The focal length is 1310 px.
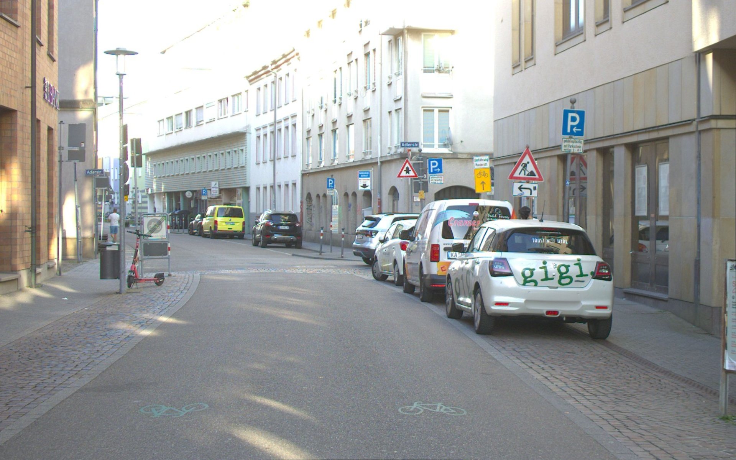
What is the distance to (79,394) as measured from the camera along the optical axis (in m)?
11.5

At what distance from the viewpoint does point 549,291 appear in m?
16.3

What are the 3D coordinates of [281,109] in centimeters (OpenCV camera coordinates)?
(-492, -674, 7689)

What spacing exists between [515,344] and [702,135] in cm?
601

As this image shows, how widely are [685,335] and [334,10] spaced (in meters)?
44.9

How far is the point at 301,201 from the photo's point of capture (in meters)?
72.1

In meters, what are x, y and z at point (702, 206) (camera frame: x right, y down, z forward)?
(5.12, -0.28, 19.94)

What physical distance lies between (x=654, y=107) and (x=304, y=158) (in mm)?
48468

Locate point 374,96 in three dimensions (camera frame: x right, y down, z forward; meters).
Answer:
(0.35, -5.19, 53.00)

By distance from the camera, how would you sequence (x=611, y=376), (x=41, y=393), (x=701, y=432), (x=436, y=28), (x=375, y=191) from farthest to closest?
(x=375, y=191) → (x=436, y=28) → (x=611, y=376) → (x=41, y=393) → (x=701, y=432)

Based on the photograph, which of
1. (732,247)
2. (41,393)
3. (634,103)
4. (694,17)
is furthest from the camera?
(634,103)

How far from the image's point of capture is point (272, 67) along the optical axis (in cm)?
7737

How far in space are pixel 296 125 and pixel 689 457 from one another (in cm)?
6421

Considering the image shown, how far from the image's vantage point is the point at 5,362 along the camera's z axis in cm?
1409

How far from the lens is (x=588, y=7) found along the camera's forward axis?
88.1ft

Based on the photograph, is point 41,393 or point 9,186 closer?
point 41,393

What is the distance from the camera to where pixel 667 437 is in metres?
9.36

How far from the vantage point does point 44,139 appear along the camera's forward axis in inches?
1062

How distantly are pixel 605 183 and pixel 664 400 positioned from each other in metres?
14.2

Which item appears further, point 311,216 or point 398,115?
point 311,216

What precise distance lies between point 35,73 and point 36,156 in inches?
65.3

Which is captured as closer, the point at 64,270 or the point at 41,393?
the point at 41,393

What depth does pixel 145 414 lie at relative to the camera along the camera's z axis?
10.0 meters
